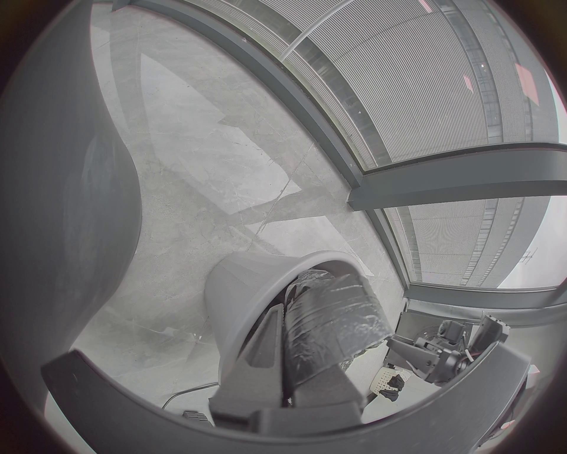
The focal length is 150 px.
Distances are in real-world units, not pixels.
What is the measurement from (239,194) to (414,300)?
7.106ft

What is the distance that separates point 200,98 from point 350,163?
564 millimetres

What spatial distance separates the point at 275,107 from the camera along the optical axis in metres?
0.40

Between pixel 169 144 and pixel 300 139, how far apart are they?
0.38 meters

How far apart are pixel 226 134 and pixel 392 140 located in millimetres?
552

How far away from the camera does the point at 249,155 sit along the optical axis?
0.35 meters

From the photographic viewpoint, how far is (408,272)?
1180 mm

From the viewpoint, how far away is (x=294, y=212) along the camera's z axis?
43.6 centimetres

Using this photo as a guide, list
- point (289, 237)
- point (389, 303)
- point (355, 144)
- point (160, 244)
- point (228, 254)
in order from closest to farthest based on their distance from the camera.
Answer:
1. point (160, 244)
2. point (228, 254)
3. point (289, 237)
4. point (355, 144)
5. point (389, 303)

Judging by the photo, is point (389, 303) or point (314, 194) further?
point (389, 303)

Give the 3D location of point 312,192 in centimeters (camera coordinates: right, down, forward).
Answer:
(9.3, -11.3, 48.3)

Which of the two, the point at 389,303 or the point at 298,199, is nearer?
the point at 298,199

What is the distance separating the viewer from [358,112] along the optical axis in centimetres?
41.8

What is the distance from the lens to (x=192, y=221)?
0.28 m

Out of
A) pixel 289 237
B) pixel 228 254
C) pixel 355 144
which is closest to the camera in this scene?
pixel 228 254

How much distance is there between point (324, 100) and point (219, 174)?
1.528 feet

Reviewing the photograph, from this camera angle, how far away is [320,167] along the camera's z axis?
514 millimetres

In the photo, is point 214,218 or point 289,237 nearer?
point 214,218

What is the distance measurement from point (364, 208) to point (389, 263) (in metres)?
0.68

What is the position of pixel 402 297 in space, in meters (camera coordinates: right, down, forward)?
(1.255, 0.745, 1.272)

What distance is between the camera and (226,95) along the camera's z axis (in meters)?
0.31

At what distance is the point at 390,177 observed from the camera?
1.571 feet

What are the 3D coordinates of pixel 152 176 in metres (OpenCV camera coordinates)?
(-0.257, -0.100, 0.233)
